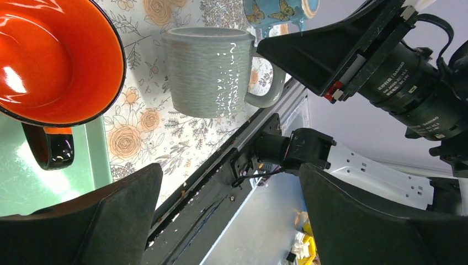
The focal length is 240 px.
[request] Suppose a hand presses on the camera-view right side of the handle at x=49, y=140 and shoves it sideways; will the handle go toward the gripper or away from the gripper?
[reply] away from the gripper
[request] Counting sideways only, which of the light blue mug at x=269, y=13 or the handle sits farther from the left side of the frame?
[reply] the light blue mug
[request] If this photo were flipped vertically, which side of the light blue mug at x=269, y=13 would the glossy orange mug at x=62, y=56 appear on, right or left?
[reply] left
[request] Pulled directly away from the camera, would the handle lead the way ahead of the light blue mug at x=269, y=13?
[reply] no
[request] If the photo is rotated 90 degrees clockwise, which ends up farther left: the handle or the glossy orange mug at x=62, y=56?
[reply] the handle
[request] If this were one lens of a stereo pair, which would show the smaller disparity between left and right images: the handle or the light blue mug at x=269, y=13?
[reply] the light blue mug
